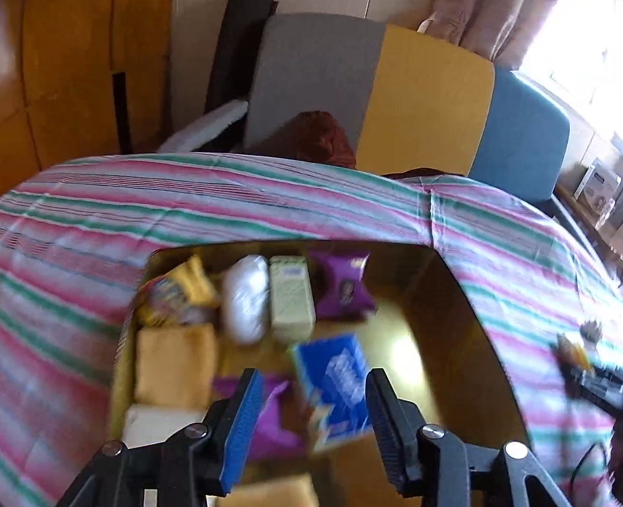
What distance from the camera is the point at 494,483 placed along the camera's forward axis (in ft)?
0.162

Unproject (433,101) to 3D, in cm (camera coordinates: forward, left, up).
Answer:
(76.1, -36.8, 48.4)

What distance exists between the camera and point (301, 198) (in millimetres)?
401

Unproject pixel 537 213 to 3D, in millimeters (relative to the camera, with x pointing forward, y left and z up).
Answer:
(440, -435, 97)

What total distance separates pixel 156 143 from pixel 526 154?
144.9cm

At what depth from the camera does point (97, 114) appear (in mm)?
712

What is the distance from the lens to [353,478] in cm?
15.6

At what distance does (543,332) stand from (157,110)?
142.4cm

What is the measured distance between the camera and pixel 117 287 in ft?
0.834

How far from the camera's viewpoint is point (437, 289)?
268 mm

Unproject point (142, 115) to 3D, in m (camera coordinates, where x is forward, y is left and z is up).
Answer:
(0.933, 0.665, 0.578)

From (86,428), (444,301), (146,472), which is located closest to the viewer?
(146,472)

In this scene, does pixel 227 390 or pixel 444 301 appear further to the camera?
pixel 444 301

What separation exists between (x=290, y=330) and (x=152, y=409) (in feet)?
0.368

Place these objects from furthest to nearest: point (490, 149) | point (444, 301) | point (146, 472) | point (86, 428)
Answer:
point (490, 149) → point (444, 301) → point (86, 428) → point (146, 472)

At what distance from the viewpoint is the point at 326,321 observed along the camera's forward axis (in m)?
0.256

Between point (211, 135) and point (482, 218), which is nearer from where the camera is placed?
point (482, 218)

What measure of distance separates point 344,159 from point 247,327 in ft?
2.207

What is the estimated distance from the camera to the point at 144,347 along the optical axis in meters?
0.174

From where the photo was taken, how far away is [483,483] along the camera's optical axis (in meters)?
0.052

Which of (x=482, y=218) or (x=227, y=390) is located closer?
(x=227, y=390)

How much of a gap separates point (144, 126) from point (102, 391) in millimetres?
1142

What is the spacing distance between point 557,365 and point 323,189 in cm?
41.1
